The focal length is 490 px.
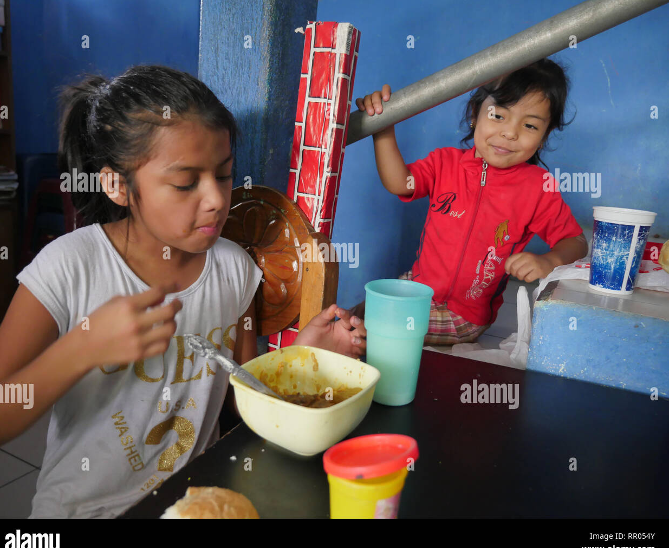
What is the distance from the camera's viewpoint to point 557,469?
66cm

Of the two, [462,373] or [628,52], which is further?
[628,52]

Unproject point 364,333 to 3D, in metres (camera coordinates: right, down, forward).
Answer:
(0.06, 0.12, 0.95)

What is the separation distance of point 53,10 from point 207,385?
3156mm

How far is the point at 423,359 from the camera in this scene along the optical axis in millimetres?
1018

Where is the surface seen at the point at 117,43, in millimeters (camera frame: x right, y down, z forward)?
(-1321, -1404, 3011)

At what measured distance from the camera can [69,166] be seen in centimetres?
106

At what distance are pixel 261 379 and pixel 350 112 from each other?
0.78 meters

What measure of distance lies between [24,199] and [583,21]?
3.20 m

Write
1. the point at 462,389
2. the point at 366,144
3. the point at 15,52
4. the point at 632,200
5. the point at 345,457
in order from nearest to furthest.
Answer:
the point at 345,457 → the point at 462,389 → the point at 632,200 → the point at 366,144 → the point at 15,52

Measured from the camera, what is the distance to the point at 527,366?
106 cm

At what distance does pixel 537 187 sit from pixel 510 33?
0.83 m

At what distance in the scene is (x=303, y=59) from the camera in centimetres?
117

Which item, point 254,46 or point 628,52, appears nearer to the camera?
point 254,46

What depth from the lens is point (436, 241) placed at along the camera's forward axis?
6.27ft

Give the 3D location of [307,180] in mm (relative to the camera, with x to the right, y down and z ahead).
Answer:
(-67, -230, 1222)

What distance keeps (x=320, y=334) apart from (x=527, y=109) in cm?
122

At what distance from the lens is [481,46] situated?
2.27 metres

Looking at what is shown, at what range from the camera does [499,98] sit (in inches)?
68.3

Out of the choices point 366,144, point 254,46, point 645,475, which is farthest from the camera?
point 366,144

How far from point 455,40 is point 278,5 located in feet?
4.08

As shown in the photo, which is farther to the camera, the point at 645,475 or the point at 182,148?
the point at 182,148

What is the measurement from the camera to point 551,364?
1036mm
